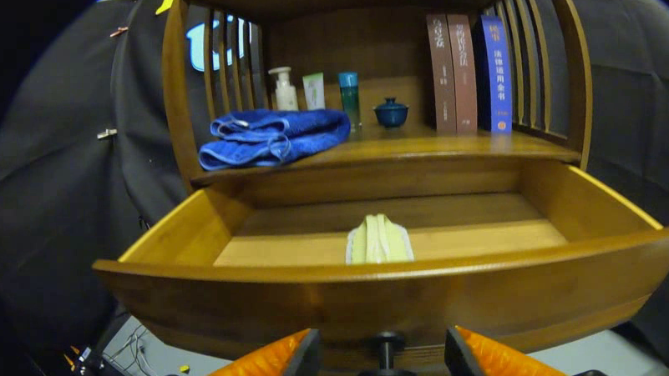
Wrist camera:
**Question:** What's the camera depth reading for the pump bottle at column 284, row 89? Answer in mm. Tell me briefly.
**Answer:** 543 mm from the camera.

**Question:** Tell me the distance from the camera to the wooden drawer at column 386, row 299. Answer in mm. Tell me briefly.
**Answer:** Roughly 123 mm.

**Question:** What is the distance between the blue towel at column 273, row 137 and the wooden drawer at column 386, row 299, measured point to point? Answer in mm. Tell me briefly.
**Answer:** About 280 mm.

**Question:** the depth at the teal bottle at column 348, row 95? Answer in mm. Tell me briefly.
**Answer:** 525 mm from the camera.

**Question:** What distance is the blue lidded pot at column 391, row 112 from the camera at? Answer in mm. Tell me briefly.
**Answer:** Somewhere near 491 mm.

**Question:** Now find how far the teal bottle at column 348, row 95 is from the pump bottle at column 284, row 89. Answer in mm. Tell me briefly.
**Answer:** They're about 138 mm apart.

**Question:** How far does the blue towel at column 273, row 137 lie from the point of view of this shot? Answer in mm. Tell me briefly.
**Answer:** Approximately 342 mm.

